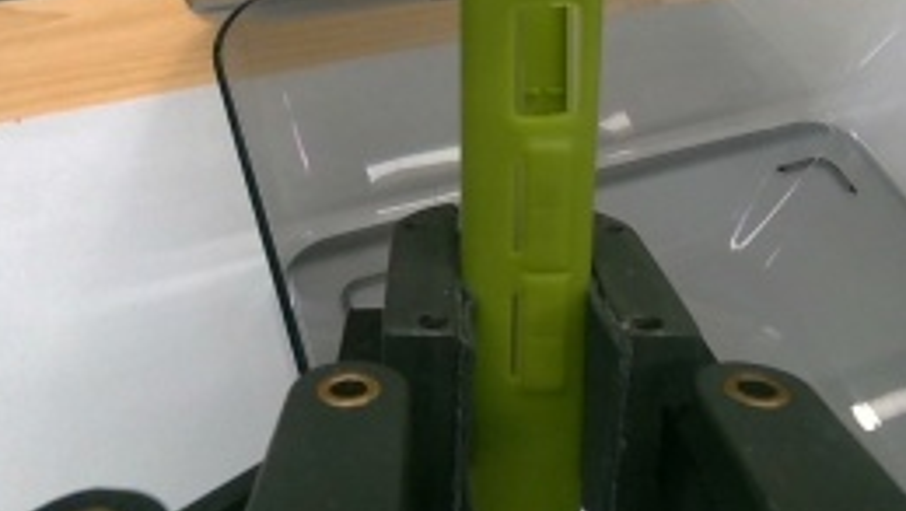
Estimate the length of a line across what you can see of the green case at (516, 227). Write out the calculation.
Actual size ≈ 1.5 cm
Opposite edges: (463, 227), (592, 227)
Size in pixels = 592 - 463 = 129 px
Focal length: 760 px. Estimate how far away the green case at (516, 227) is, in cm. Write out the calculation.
Depth = focal length * actual size / size in pixels = 760 * 1.5 / 129 = 8.8 cm
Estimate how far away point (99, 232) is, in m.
0.243
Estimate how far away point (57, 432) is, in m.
0.205
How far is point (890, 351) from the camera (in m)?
0.235
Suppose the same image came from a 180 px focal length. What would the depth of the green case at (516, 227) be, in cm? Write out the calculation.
Depth = focal length * actual size / size in pixels = 180 * 1.5 / 129 = 2.1 cm
